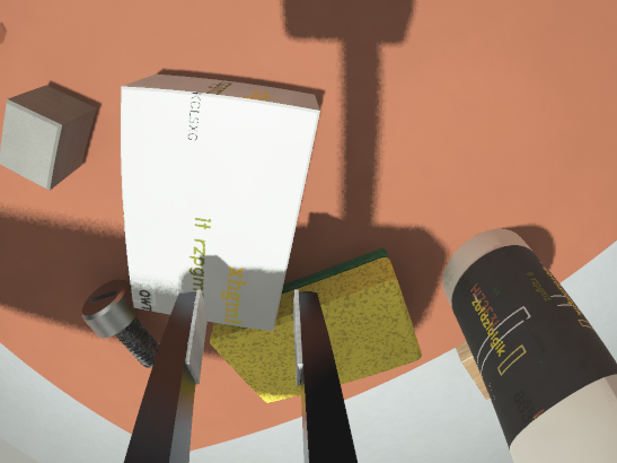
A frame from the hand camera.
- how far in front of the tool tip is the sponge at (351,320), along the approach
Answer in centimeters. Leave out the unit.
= 1.5
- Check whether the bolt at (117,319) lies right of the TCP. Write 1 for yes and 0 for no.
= 0
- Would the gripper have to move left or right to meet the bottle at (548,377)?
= right
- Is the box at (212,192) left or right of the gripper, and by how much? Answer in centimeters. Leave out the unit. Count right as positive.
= -1.1
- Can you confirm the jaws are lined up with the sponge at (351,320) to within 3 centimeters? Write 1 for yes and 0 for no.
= 0
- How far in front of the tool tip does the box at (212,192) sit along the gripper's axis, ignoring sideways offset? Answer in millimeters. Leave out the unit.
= 23
